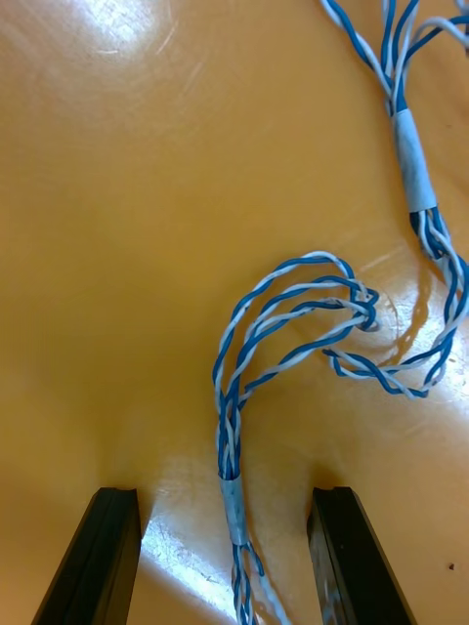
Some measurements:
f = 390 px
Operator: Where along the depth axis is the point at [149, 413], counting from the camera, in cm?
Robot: 9.5
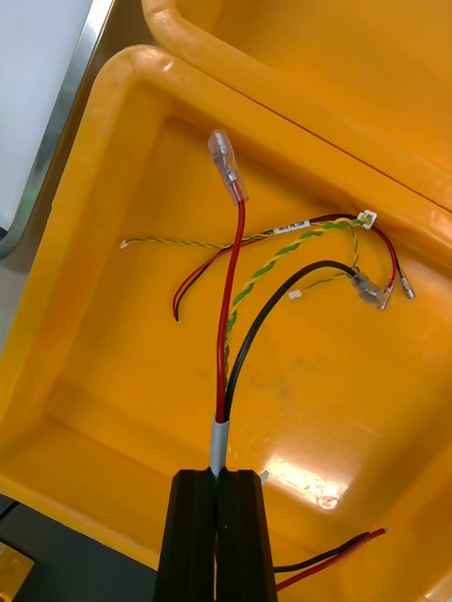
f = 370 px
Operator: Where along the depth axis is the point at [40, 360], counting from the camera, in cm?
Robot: 25.4
